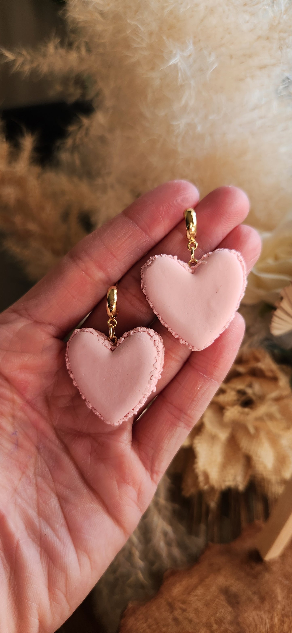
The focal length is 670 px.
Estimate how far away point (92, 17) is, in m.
0.26
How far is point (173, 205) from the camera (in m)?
0.24
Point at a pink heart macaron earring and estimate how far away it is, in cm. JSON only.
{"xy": [195, 290], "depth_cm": 24.1}
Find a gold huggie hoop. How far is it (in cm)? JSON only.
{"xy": [191, 234], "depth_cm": 24.5}
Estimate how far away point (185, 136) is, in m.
0.27
